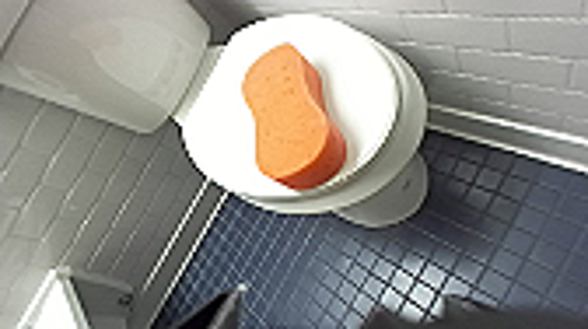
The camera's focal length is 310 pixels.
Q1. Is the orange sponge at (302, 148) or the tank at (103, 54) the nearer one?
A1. The nearer one is the orange sponge.

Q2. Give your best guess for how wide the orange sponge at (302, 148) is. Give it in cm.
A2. The orange sponge at (302, 148): about 10.7 cm.

